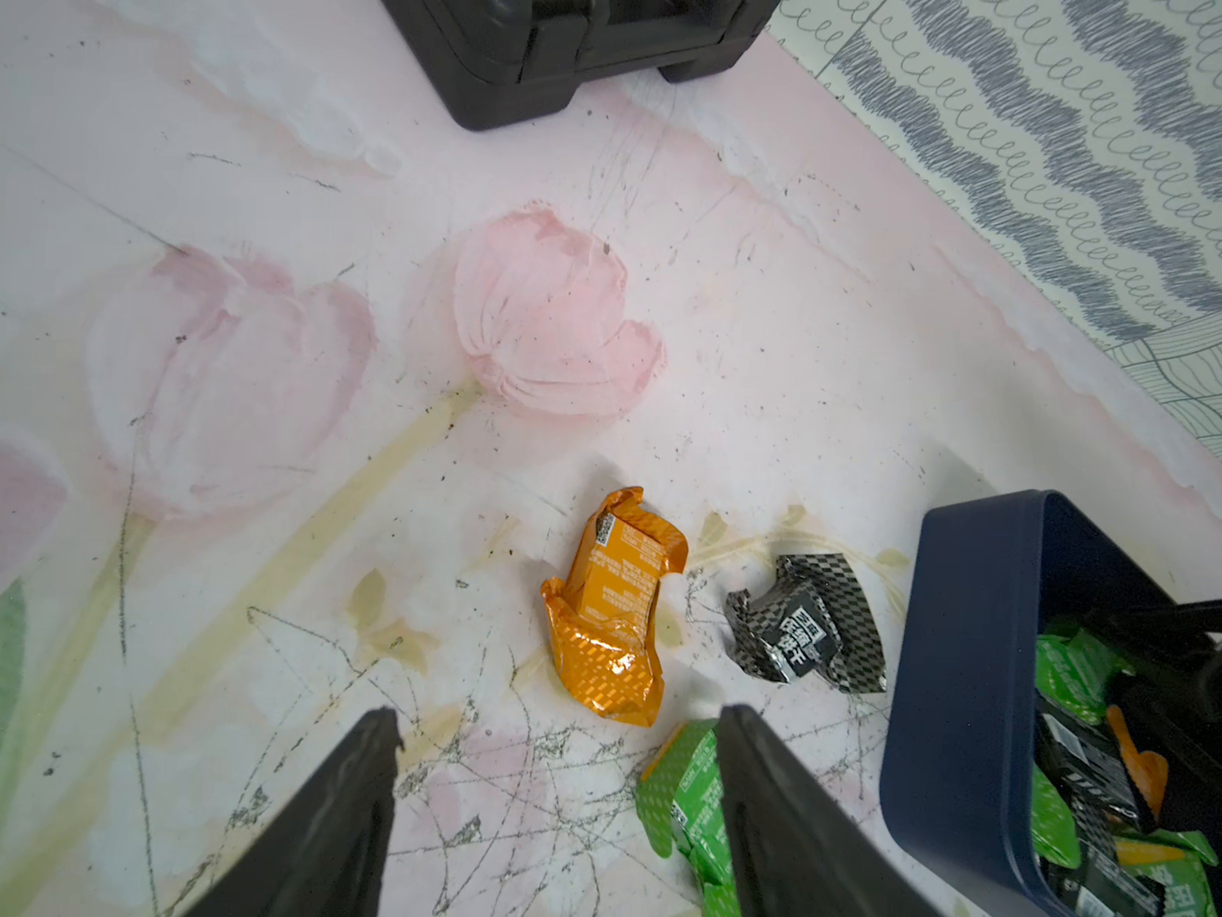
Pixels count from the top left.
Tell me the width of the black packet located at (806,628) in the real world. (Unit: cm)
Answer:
roughly 6.6 cm
